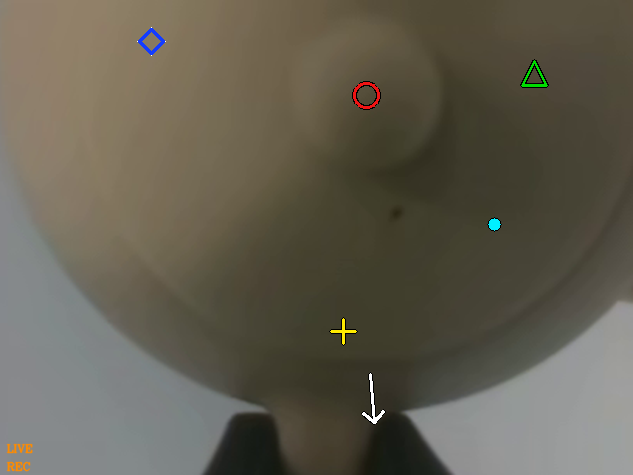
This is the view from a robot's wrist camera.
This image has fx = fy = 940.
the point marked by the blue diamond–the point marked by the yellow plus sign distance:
35 mm
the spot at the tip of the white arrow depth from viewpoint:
105 mm
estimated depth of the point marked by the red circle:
87 mm
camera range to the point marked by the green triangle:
90 mm
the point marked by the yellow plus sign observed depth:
99 mm
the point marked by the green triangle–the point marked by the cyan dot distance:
16 mm
